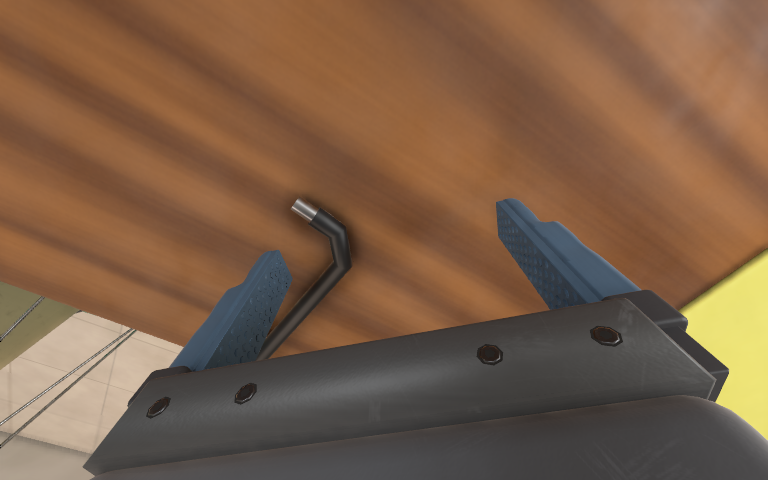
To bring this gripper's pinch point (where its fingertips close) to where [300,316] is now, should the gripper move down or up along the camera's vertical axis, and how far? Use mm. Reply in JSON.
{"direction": "down", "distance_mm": 47}

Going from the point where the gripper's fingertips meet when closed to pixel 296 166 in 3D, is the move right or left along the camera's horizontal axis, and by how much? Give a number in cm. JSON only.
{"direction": "left", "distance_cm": 4.7}

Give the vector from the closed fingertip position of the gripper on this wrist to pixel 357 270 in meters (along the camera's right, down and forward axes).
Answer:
(-0.018, 0.018, 0.033)

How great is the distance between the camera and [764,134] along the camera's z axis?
0.145 m

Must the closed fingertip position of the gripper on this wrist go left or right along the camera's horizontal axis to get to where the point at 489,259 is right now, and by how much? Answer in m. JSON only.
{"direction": "right", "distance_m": 0.063}

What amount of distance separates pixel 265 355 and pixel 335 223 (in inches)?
4.56

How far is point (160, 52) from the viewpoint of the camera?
0.428 ft

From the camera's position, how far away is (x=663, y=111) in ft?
0.460

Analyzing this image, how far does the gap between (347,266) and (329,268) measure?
0.012 m

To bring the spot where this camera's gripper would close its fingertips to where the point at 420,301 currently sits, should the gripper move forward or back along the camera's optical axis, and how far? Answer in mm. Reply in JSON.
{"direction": "forward", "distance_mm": 45}

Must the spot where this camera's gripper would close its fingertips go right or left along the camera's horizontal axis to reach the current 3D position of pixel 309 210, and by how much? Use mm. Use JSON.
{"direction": "left", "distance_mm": 41}

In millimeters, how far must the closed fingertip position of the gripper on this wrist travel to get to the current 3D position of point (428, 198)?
35

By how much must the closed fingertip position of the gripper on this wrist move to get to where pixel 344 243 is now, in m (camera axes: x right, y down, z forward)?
(-0.024, 0.000, 0.012)

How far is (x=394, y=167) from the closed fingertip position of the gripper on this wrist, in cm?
3.9

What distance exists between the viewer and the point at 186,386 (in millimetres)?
68

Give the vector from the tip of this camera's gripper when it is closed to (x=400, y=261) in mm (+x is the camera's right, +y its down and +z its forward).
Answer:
(9, 12, 30)

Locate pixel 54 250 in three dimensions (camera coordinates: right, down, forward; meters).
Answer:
(-0.201, 0.006, 0.180)

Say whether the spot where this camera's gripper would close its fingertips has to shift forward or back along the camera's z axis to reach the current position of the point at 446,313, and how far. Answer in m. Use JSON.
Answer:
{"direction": "forward", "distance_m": 0.050}

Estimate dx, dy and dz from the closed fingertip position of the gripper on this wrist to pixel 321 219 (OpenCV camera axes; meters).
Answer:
(-0.035, -0.012, 0.004)
